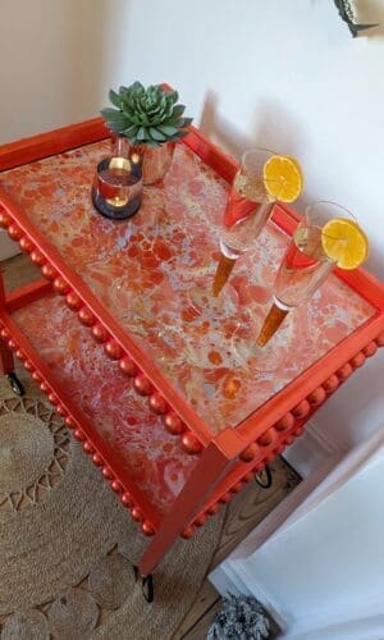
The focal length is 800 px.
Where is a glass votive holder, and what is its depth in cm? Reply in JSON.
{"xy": [118, 187], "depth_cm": 100.8}
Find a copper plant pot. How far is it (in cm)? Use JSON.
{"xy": [149, 158], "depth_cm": 104.9}
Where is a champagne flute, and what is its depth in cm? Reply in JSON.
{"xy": [301, 278], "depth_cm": 94.5}
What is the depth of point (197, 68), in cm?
114.7
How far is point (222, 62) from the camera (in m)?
1.108
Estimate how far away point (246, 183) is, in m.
0.985
